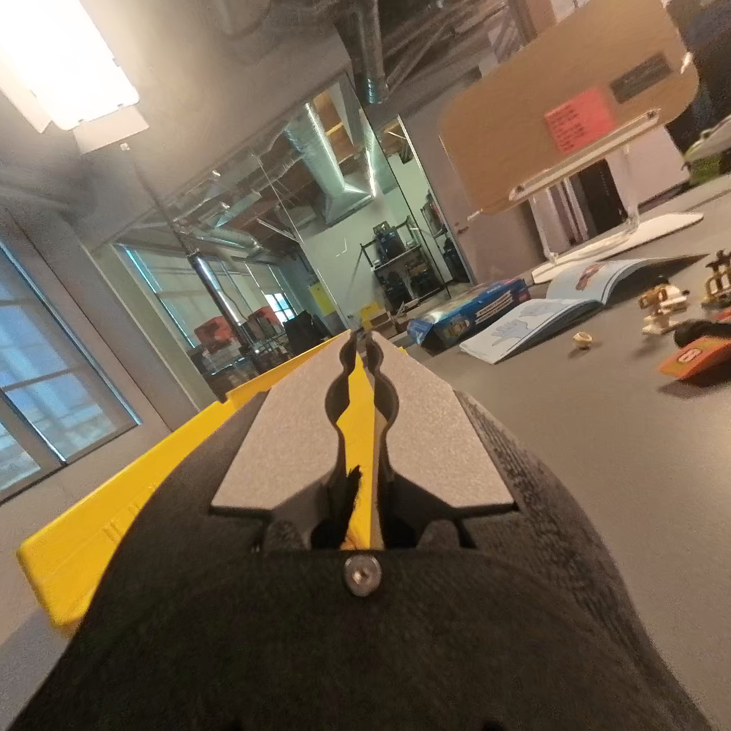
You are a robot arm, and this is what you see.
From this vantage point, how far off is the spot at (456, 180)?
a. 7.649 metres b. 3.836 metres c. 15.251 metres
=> b. 3.836 metres
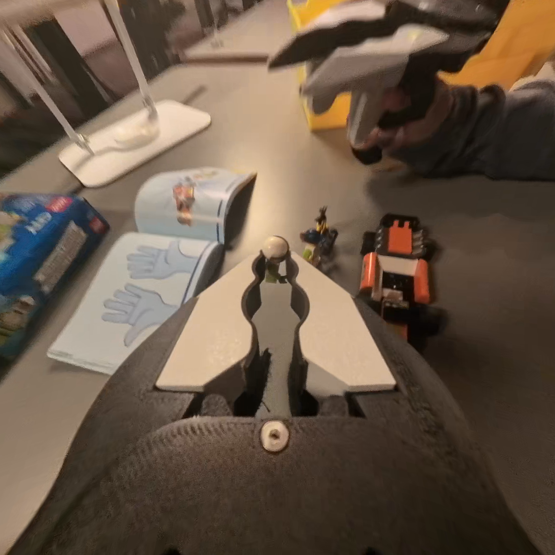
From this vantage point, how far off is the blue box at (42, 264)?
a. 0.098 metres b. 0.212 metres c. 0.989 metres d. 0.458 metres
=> b. 0.212 metres
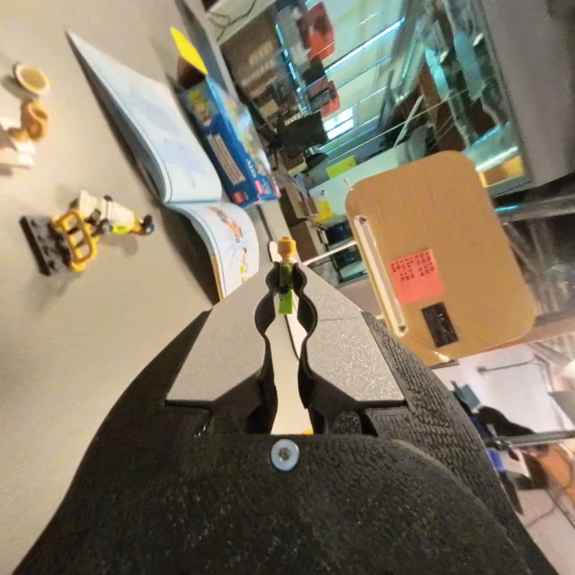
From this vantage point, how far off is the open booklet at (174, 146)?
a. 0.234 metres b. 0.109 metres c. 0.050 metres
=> a. 0.234 metres
